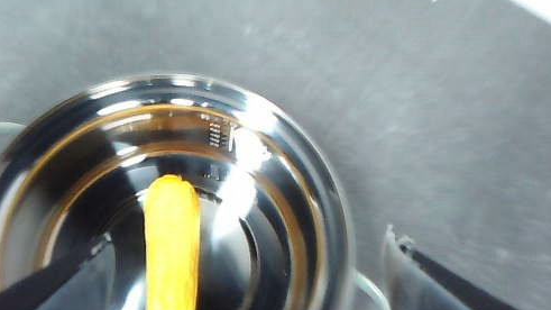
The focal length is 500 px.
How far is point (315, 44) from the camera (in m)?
0.527
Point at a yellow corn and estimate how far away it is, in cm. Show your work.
Position in the image: (173, 202)
Edges: (146, 272), (198, 272)
Apparent size = 198 - 146 = 52 px
Real size ≈ 3.7 cm
Depth = focal length · real size / apparent size = 500 · 3.7 / 52 = 35.6 cm
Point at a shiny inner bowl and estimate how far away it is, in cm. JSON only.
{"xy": [67, 185], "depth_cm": 34.4}
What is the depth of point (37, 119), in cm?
31.8
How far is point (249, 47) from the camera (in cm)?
52.0
